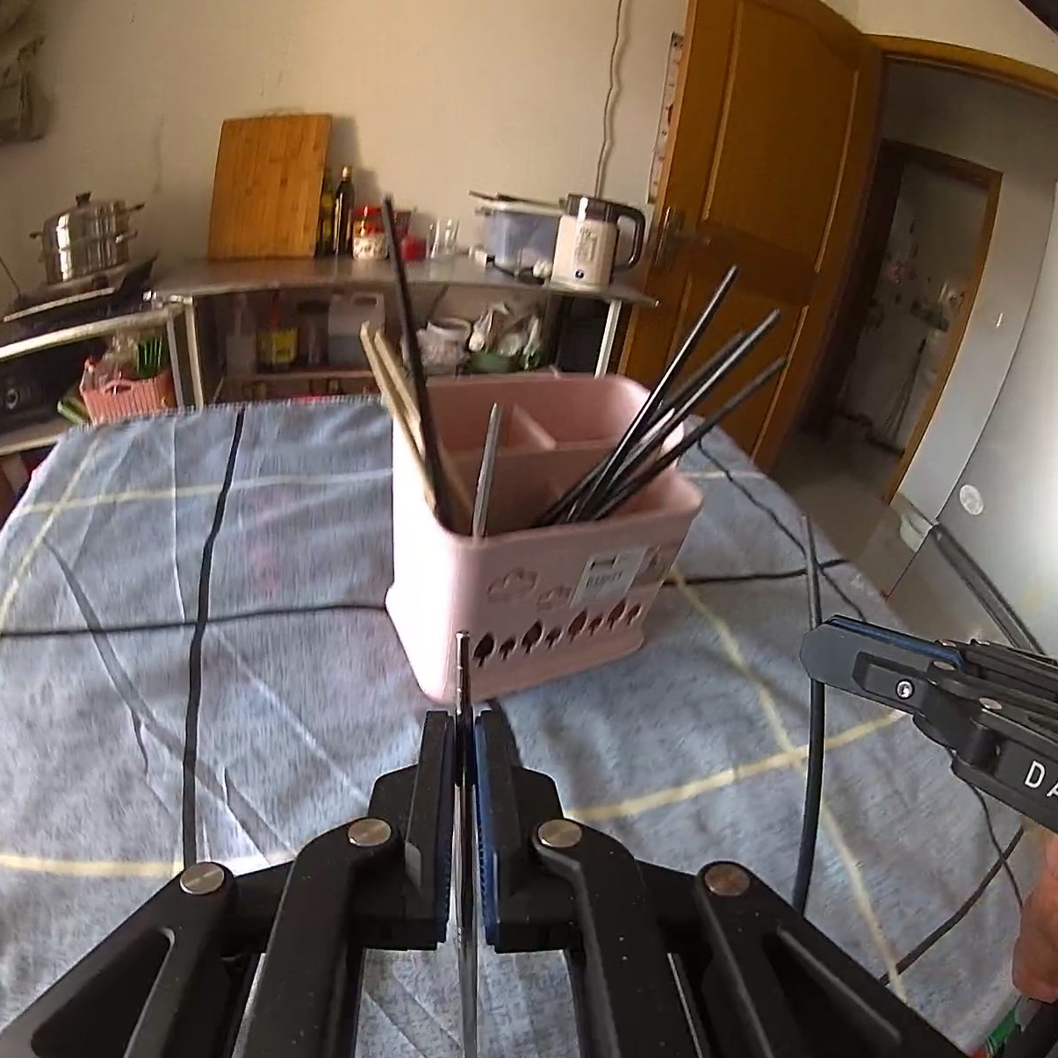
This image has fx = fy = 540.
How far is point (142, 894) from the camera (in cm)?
18.1
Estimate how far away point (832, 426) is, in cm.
271.0
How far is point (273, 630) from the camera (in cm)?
30.3
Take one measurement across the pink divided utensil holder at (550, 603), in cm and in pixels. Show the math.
Physical size ~ 17.5 cm
Opposite edges: (538, 683), (551, 374)
Size in pixels = sqrt((551 - 538)**2 + (683 - 374)**2) = 309 px
